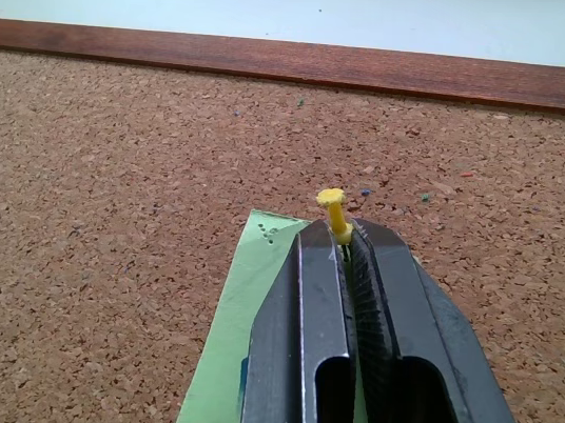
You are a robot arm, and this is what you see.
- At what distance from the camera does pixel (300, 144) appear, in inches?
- Depth: 5.1 in.
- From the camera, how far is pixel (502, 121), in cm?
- About 12.3 cm from the camera.
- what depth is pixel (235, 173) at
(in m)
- Depth: 0.126 m.
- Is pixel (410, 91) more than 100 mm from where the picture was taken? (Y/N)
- Y
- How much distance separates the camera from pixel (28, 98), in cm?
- Its depth is about 16.0 cm.
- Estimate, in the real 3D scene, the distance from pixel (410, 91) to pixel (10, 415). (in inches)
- Close to 5.6 in.
